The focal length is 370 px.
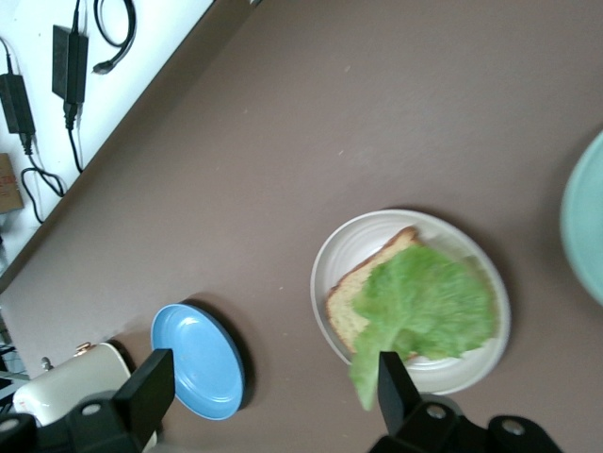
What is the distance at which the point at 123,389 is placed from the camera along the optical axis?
0.390ft

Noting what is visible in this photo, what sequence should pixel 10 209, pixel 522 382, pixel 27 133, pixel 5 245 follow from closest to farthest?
1. pixel 522 382
2. pixel 27 133
3. pixel 10 209
4. pixel 5 245

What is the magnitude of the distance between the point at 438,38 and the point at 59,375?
762 millimetres

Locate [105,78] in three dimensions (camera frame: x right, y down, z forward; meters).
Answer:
(-0.312, -0.234, 0.567)

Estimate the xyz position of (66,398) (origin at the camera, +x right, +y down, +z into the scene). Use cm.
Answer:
(-40.6, 29.1, 61.7)

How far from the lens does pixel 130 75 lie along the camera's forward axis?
534 millimetres

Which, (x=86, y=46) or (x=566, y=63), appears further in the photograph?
(x=86, y=46)

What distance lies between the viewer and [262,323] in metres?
0.503

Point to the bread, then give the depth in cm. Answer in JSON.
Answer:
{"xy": [346, 310], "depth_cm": 39.5}

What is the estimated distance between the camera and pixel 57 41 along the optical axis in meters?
0.566

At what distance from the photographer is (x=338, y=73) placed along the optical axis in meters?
0.367

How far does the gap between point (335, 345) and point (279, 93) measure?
29.1 centimetres

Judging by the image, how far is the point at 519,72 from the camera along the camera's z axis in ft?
0.948

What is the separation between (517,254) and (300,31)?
0.304 meters

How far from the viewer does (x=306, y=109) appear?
39.5 cm

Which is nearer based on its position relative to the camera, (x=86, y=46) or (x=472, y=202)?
(x=472, y=202)

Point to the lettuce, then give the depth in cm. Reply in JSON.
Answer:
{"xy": [424, 302], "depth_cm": 33.2}

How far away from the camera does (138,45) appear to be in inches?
20.15

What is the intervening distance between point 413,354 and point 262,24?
382mm
